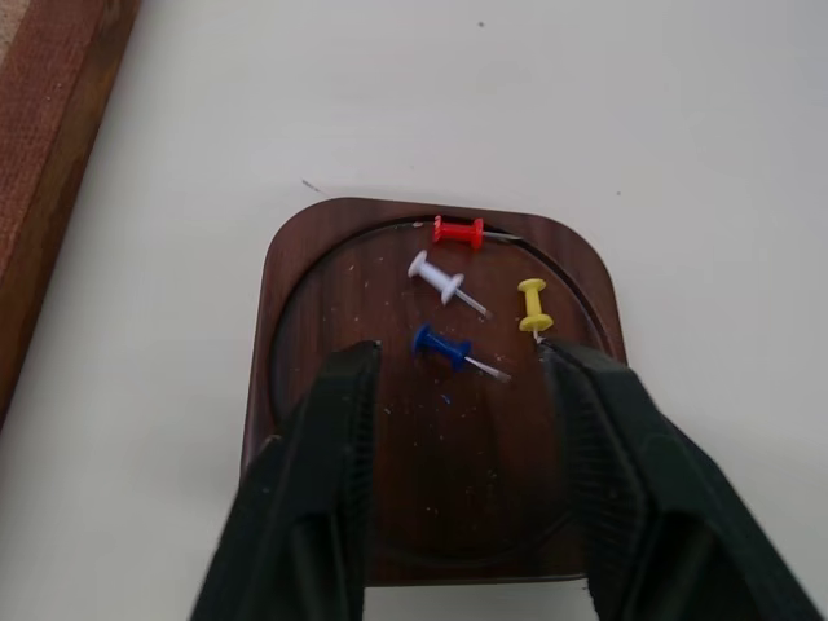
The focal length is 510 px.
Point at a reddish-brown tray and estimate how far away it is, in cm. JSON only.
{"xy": [470, 497], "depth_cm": 11.1}
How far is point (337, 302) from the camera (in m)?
0.13
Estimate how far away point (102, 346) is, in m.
0.12
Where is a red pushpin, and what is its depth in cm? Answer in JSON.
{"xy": [472, 233], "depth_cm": 13.9}
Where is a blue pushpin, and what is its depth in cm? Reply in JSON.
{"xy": [427, 339], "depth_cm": 12.8}
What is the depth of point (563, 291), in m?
0.14
